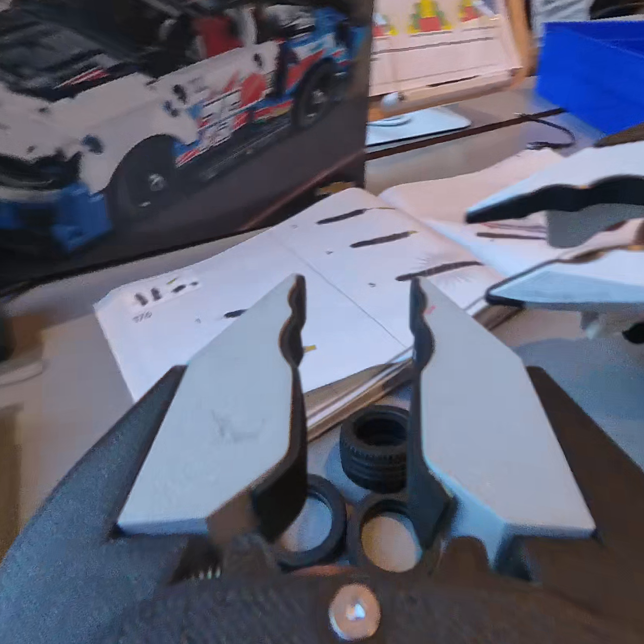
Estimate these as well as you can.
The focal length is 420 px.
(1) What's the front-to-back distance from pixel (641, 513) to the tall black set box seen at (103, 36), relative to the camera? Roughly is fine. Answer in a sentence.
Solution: The gap is 21 centimetres.
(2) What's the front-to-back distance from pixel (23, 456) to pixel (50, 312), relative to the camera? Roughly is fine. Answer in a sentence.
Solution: The gap is 8 centimetres.
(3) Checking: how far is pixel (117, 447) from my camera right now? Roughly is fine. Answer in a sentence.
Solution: That's 8 centimetres.
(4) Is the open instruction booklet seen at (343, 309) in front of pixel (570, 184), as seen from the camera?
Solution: no
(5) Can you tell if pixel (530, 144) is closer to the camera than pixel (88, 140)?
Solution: no
